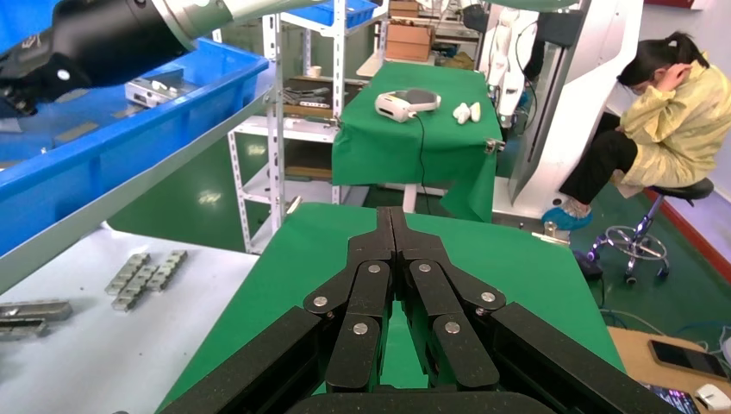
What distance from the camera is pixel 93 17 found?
0.954 feet
